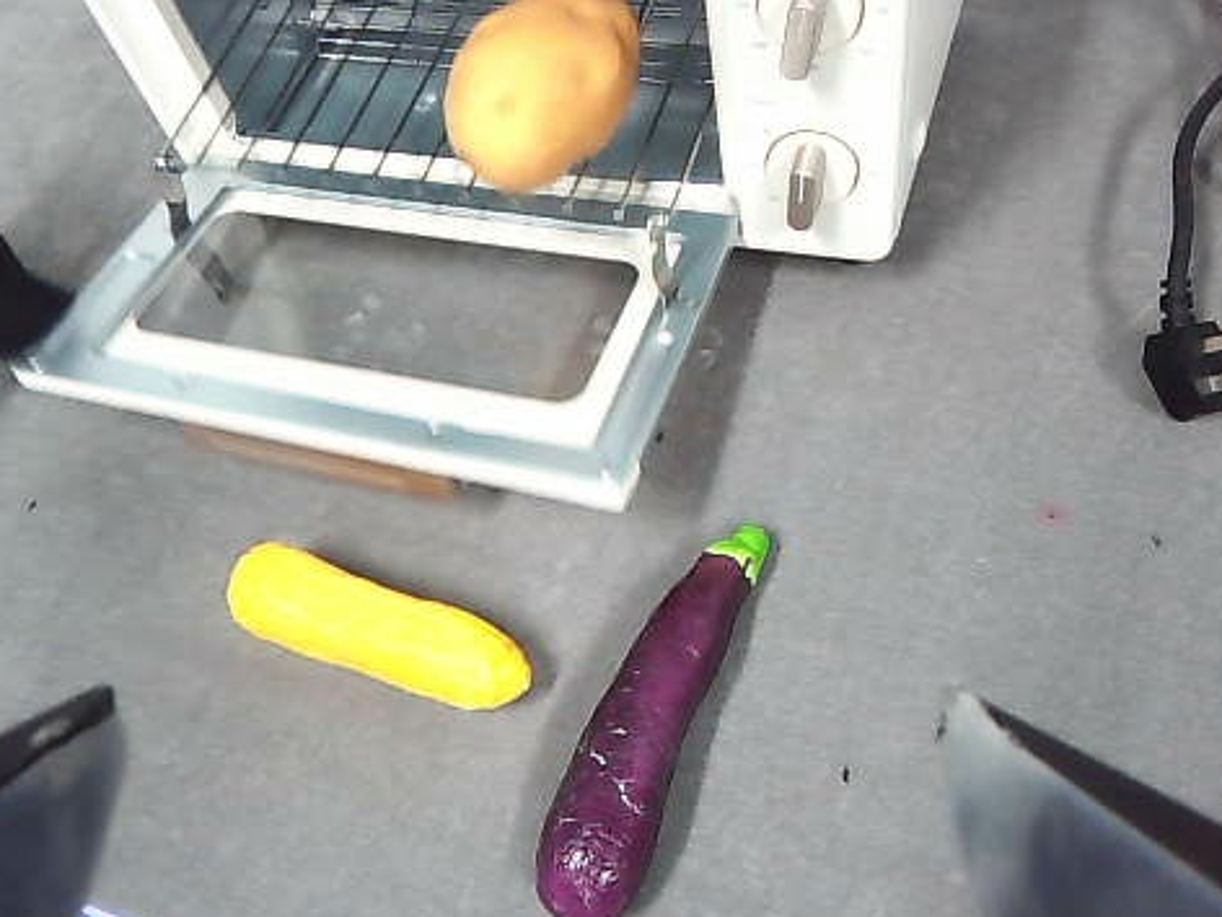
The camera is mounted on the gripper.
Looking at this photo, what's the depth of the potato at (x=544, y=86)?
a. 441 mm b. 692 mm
a

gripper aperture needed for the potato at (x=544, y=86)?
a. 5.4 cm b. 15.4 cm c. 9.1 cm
c

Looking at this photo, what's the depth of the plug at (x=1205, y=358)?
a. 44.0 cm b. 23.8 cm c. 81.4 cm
a

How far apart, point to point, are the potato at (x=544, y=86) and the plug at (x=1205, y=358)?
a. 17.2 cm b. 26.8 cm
b

